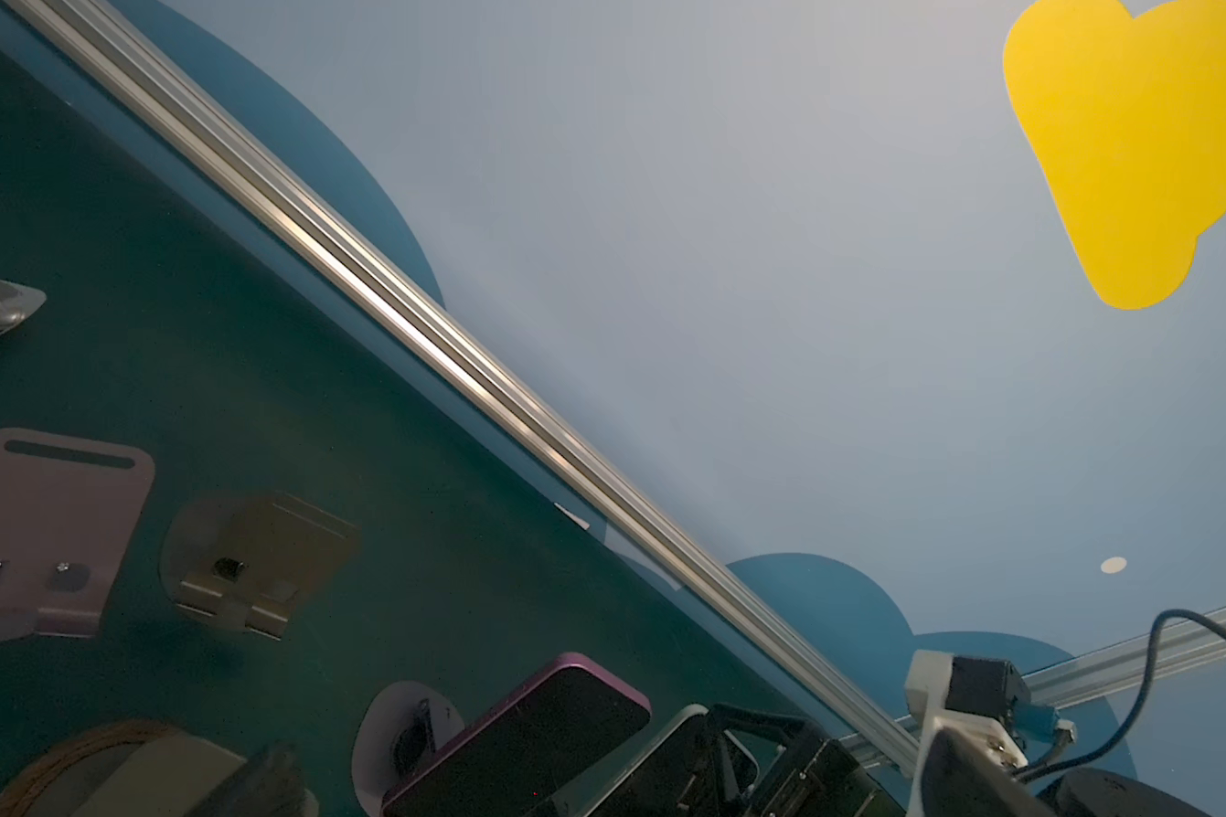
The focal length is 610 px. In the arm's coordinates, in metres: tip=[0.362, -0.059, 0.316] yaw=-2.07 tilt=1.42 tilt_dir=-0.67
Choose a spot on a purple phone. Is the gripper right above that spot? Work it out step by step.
Purple phone: pixel (573, 710)
Going straight down, the gripper lands: below the image
Offset right in the image: about 0.138 m
Offset up in the image: about 0.107 m
Image right, in the arm's axes = (cos(yaw), sin(yaw)) = (cos(-2.07), sin(-2.07)) = (-0.479, -0.878)
Image up, in the arm's axes = (-sin(yaw), cos(yaw)) = (0.878, -0.479)
Move = offset right * image right + offset up * image up = 0.138 * (-0.479, -0.878) + 0.107 * (0.878, -0.479) = (0.028, -0.172) m
New position = tip + move = (0.362, -0.059) + (0.028, -0.172) = (0.390, -0.231) m
Distance to move = sqrt(0.028^2 + (-0.172)^2) = 0.174 m
Lined up (within 0.02 m)? 0.174 >= 0.02, so no
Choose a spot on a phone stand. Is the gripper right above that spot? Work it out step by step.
Phone stand: pixel (0, 543)
Going straight down, the gripper lands: below the image
Offset right in the image: about -0.092 m
Offset up in the image: about 0.122 m
Image right, in the arm's axes = (cos(yaw), sin(yaw)) = (cos(-2.07), sin(-2.07)) = (-0.479, -0.878)
Image up, in the arm's axes = (-sin(yaw), cos(yaw)) = (0.878, -0.479)
Move = offset right * image right + offset up * image up = -0.092 * (-0.479, -0.878) + 0.122 * (0.878, -0.479) = (0.151, 0.022) m
New position = tip + move = (0.362, -0.059) + (0.151, 0.022) = (0.513, -0.037) m
Distance to move = sqrt(0.151^2 + 0.022^2) = 0.153 m
Lined up (within 0.02 m)? 0.153 >= 0.02, so no
